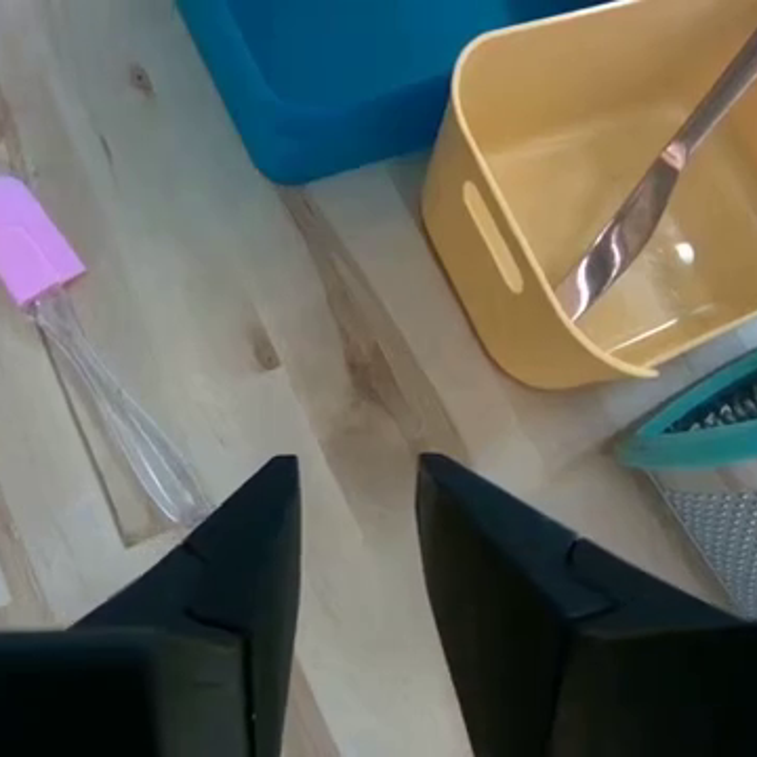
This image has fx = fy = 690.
How far must the end effector travel sideways and vertically to aim directly at the orange tray @ (530, 158)? In millimetres, please. Count right and down as positive.
=> [101, -36]
Side offset from my fingertips to the metal utensil @ (678, 156)? In millimetres, please. Use signs: + is right.
=> 154
How much more must the gripper move forward for its fingers to be level with the orange tray @ (530, 158)? In millimetres, please.
=> 262
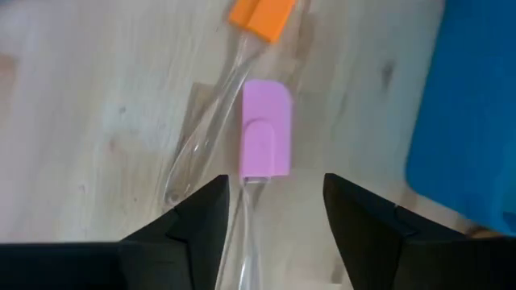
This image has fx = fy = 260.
How far must the end effector travel sideways and vertically to aim directly at the pink-headed spatula @ (266, 138)? In millimetres, please. Count right and down as positive.
=> [-5, -2]
How much more must the gripper move forward for its fingers to be level with the pink-headed spatula @ (266, 138)? In millimetres, please.
=> 57
